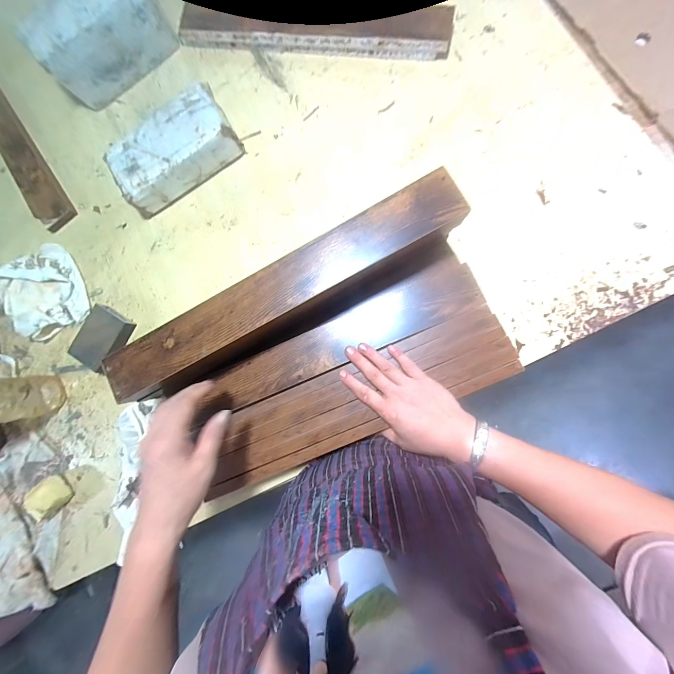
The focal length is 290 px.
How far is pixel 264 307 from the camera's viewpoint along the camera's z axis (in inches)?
13.13

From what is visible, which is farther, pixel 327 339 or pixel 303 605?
pixel 327 339

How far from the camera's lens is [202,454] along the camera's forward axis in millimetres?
290

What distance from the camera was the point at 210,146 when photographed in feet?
1.50

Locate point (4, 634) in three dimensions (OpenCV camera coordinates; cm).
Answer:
(-137.6, 122.9, 119.2)

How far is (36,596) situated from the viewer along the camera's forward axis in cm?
51.0

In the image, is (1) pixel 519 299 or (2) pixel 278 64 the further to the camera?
(2) pixel 278 64

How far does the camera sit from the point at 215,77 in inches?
20.62

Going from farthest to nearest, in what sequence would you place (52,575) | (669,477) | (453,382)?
(669,477) > (52,575) > (453,382)

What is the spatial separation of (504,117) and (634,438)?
141.4 centimetres

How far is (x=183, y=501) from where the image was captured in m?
0.27

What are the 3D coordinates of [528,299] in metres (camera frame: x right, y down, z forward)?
(0.283, -0.055, 0.426)

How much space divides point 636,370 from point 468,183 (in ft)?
4.24

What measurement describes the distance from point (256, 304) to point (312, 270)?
0.248ft

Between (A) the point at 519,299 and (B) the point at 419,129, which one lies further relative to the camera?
(B) the point at 419,129

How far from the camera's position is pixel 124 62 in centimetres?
50.9

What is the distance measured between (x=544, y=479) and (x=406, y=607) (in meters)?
0.20

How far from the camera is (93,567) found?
1.628 ft

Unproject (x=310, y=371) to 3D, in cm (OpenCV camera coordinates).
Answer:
(-3.6, 4.7, 39.8)

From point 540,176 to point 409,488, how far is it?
1.603 ft

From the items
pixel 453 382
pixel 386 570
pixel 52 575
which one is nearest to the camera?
pixel 386 570

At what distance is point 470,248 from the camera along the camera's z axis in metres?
0.44

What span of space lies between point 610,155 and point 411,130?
0.29 m
